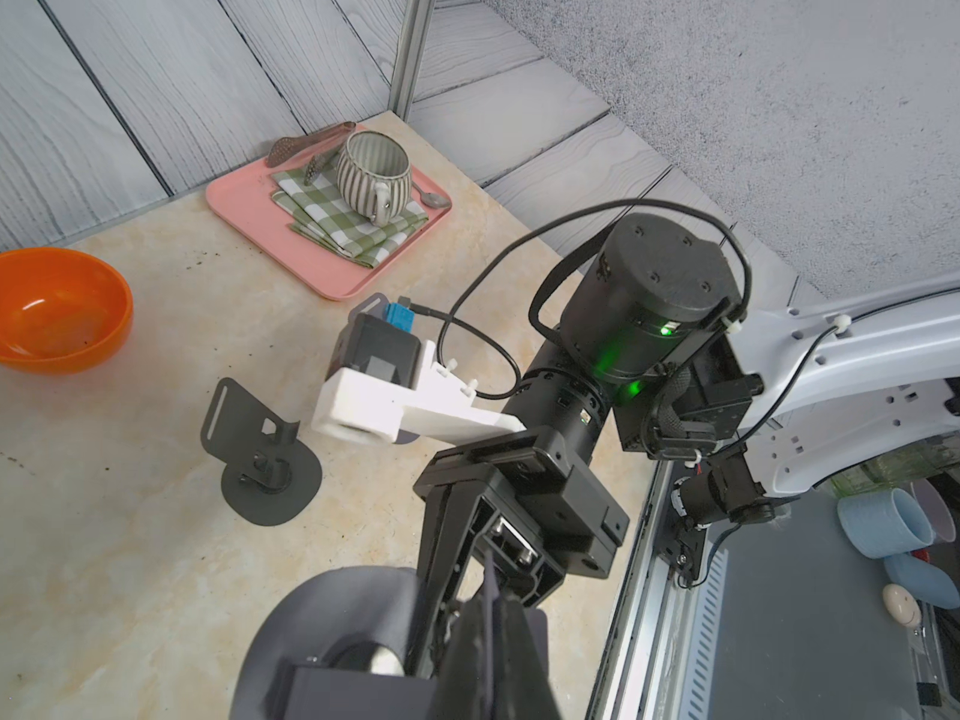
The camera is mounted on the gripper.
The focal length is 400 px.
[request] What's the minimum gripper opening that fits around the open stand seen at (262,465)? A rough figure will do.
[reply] Something like 9 cm.
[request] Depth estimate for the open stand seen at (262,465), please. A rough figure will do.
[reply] I'd estimate 34 cm.
